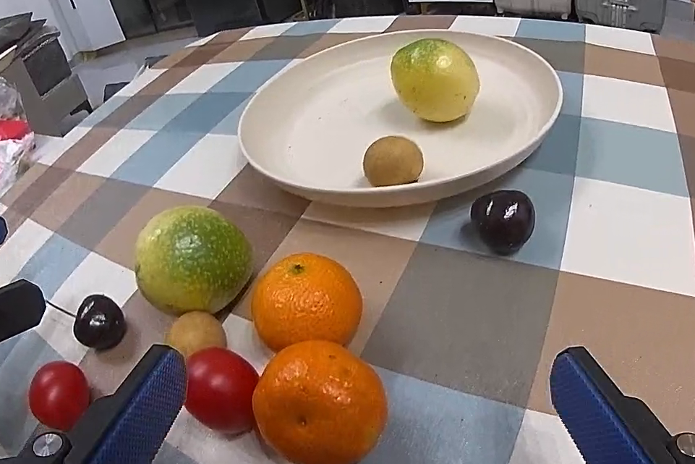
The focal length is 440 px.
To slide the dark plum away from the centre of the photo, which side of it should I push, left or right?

left

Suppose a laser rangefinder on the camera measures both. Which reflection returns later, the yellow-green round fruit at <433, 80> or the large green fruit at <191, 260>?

the yellow-green round fruit

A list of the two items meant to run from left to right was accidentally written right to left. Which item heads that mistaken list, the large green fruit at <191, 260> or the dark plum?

the dark plum

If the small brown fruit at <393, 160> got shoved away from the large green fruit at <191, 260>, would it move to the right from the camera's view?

yes

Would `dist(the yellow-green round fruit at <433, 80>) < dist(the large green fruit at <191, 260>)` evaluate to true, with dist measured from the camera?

no

